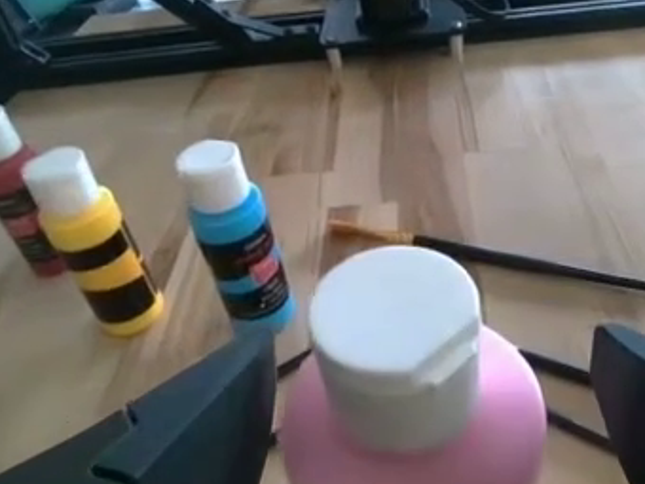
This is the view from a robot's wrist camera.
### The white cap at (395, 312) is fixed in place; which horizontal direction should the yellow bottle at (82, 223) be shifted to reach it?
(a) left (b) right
b

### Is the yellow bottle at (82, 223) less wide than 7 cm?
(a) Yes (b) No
a

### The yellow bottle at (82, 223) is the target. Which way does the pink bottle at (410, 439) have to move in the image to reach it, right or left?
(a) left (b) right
a

